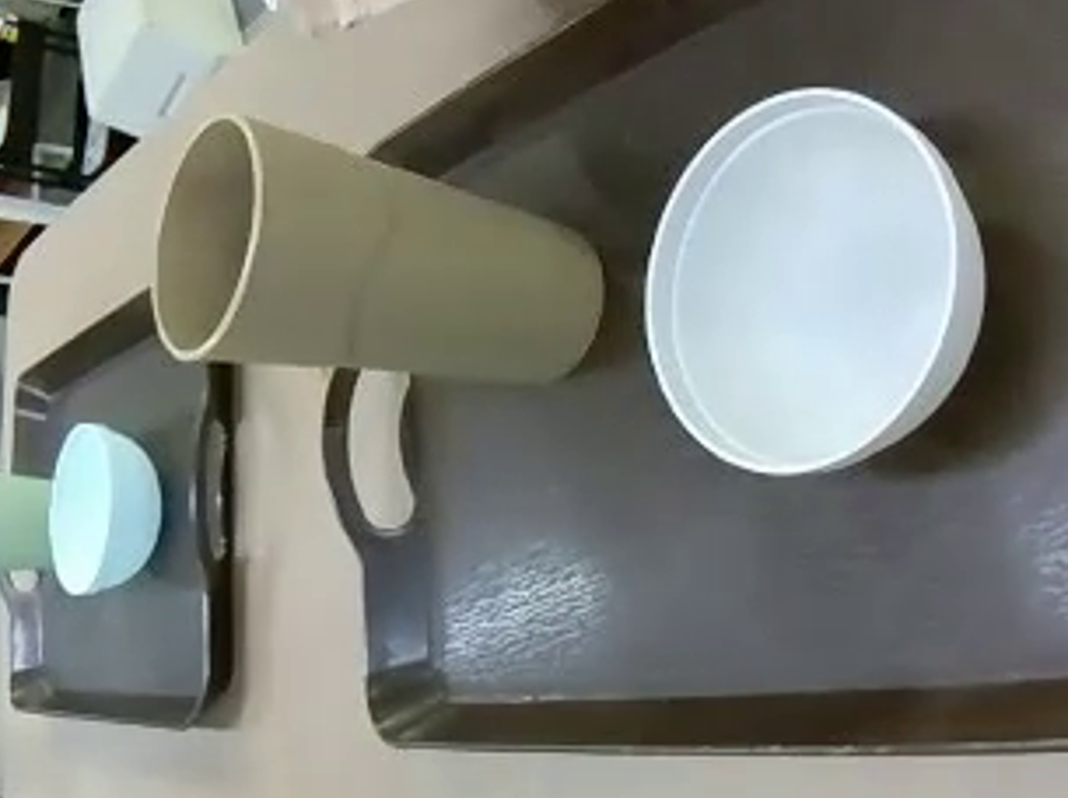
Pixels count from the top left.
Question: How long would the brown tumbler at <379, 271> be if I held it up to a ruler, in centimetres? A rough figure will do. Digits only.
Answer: 17

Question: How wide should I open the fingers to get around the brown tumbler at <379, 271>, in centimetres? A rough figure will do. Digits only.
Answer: 7

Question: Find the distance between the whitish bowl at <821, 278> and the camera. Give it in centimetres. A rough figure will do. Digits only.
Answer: 39

